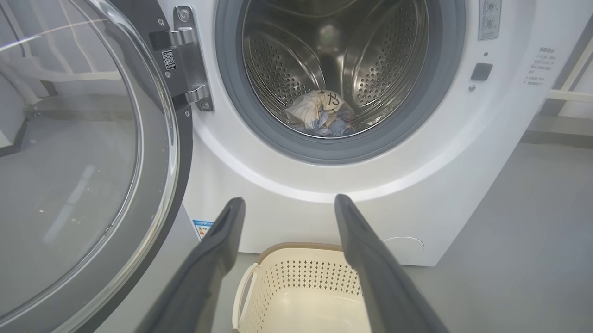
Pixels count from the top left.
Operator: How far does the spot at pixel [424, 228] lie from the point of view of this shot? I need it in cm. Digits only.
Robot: 43.9
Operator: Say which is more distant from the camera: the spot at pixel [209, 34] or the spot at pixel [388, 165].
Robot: spot at pixel [388, 165]
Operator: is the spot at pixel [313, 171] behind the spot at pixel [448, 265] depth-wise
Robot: No
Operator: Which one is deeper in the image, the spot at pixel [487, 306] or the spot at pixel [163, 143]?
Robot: spot at pixel [487, 306]
